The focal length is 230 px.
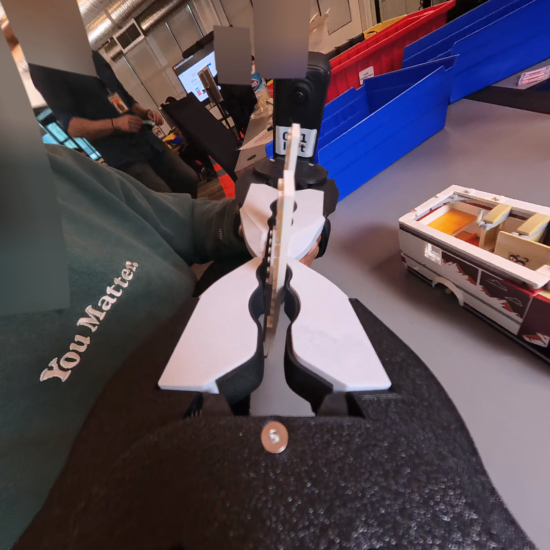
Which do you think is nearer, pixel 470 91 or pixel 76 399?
pixel 76 399

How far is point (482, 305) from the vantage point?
0.184 m

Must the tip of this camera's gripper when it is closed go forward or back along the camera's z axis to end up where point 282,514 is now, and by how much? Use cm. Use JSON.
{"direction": "back", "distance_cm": 10.5}

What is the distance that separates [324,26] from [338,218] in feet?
3.957

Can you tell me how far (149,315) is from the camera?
254 mm

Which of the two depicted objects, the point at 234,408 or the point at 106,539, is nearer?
the point at 106,539

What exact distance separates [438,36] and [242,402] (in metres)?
0.877

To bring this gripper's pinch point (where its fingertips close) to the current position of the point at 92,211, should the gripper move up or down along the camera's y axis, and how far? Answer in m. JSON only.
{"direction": "up", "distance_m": 0.070}

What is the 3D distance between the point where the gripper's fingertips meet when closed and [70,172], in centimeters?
30.3

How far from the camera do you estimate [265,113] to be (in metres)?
1.199

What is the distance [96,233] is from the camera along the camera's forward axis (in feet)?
0.851

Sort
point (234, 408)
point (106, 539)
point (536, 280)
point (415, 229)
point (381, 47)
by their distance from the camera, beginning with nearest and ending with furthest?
point (106, 539)
point (536, 280)
point (415, 229)
point (234, 408)
point (381, 47)

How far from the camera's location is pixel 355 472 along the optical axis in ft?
0.146

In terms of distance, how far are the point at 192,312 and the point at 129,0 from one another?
675.1 cm

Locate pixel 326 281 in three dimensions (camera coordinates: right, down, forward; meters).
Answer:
(0.024, 0.003, 0.106)

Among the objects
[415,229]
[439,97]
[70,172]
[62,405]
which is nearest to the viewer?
[62,405]

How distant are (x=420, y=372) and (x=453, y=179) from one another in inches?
14.67

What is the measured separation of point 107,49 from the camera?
15.183 ft

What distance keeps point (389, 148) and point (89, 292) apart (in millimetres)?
474

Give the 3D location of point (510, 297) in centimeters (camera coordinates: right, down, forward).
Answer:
(16.0, 1.6, 15.7)

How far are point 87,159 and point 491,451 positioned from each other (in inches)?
19.72

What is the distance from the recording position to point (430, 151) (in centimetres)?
39.8

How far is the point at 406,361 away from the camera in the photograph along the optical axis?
7.0 centimetres

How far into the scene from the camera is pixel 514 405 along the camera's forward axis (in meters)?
0.154

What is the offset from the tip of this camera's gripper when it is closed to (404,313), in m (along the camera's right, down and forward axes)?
(0.128, 0.046, 0.084)

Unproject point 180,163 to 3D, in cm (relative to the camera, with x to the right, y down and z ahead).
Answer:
(-61.1, -72.0, 148.8)

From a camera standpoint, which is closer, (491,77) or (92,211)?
(92,211)
